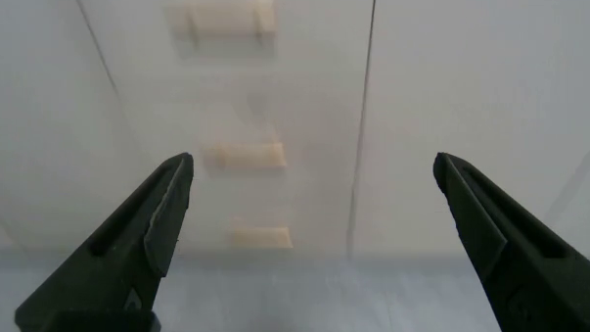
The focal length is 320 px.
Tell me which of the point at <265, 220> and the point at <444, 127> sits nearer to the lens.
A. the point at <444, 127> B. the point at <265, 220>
A. the point at <444, 127>
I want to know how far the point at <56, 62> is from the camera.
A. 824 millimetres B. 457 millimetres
B. 457 millimetres
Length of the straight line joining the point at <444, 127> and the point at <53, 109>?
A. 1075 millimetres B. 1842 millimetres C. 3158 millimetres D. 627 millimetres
D. 627 millimetres
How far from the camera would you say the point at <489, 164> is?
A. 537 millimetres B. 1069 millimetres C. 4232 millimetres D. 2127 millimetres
A. 537 millimetres
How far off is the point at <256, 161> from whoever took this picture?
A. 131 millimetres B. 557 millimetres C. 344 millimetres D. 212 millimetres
B. 557 millimetres
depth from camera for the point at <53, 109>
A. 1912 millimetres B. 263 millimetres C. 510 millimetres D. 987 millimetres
C. 510 millimetres
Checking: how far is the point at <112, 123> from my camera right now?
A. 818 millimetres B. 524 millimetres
B. 524 millimetres
